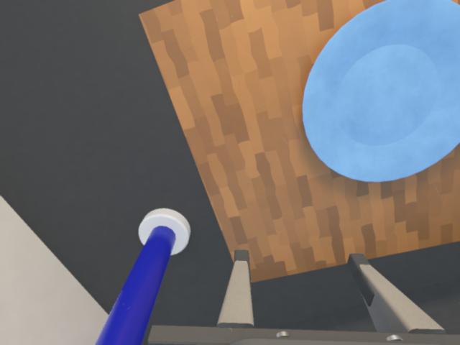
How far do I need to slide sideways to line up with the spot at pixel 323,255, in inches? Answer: Right 5.5 inches.
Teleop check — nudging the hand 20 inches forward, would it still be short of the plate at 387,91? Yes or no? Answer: No.
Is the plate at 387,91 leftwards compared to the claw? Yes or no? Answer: No.
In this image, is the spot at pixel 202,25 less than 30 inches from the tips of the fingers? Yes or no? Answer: Yes.
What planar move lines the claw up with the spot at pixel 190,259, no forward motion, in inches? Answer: Left 4.6 inches, then down 10.8 inches.
